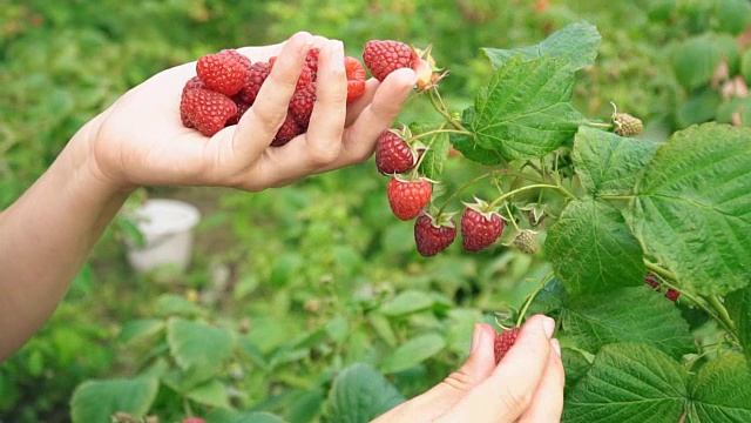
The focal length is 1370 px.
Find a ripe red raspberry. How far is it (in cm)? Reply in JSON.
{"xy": [388, 56], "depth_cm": 62.5}
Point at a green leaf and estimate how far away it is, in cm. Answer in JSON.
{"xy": [628, 321], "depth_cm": 62.5}
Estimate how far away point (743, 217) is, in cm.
56.7
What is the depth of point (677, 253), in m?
0.575
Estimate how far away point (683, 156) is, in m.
0.581
